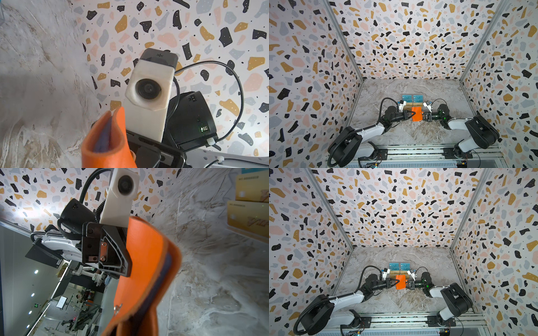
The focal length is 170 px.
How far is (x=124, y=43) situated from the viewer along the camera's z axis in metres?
0.721

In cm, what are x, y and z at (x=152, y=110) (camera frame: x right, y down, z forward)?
(1.4, 2.3, 16.1)

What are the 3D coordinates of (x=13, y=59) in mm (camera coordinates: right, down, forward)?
(-205, -40, 268)

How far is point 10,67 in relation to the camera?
0.256m

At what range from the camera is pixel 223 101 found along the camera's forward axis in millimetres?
723

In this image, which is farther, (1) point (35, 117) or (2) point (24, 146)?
(1) point (35, 117)

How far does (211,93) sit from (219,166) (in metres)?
0.448

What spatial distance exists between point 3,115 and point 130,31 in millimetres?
576

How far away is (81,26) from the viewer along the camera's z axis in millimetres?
720

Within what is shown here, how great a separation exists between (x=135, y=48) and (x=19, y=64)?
1.617ft

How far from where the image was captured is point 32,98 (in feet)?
0.941

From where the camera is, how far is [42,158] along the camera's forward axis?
26.7cm

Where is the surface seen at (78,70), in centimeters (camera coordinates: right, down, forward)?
(-17.9, -4.0, 53.4)

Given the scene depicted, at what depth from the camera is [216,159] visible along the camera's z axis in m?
0.315

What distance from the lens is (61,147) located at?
33.1 cm

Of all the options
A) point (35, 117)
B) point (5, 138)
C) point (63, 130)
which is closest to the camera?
point (5, 138)

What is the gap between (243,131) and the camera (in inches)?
28.38

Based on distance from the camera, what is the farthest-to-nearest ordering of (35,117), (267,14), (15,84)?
(267,14)
(35,117)
(15,84)

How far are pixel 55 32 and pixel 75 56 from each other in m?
0.110

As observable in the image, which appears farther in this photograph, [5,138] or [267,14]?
[267,14]

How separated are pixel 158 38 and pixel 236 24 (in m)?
0.252

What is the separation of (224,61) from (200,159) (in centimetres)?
49.2
